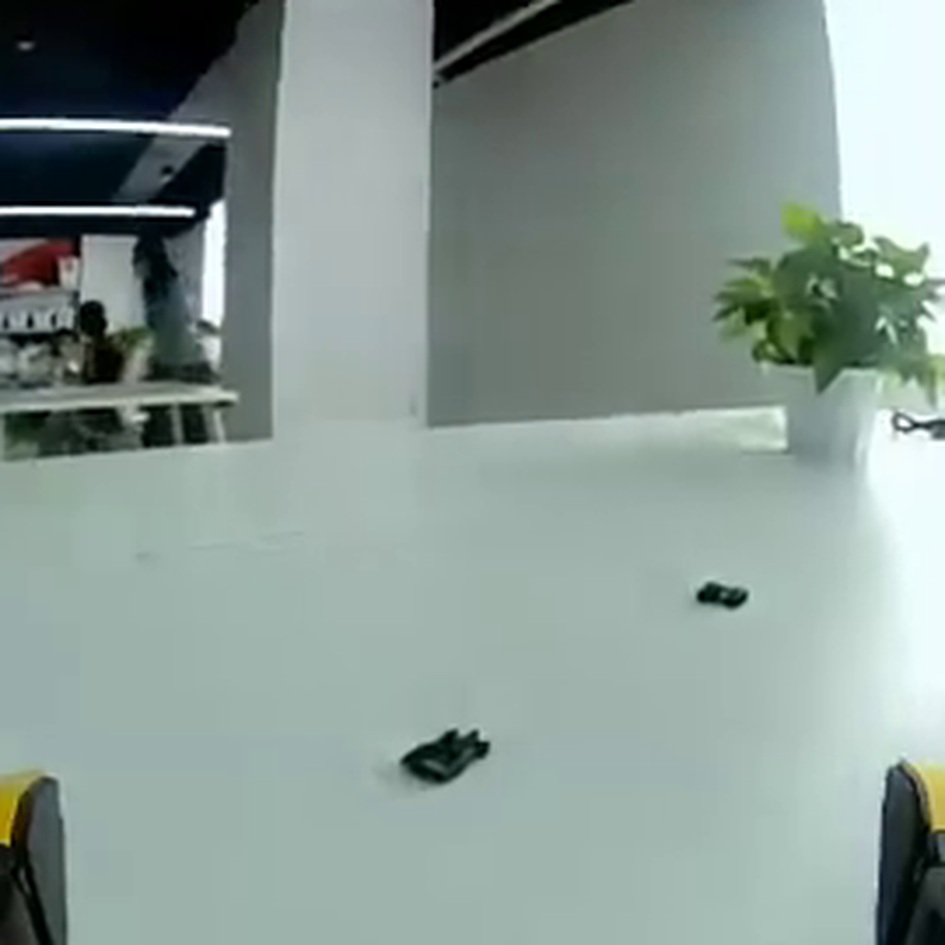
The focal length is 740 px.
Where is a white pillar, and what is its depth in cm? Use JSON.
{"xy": [320, 85], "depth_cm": 291.0}
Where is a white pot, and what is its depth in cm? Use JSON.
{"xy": [824, 425], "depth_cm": 93.3}
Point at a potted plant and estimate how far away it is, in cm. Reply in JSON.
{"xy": [841, 309], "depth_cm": 89.9}
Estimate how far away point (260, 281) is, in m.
3.005
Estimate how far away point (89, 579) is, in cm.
41.5
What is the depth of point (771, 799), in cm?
20.7
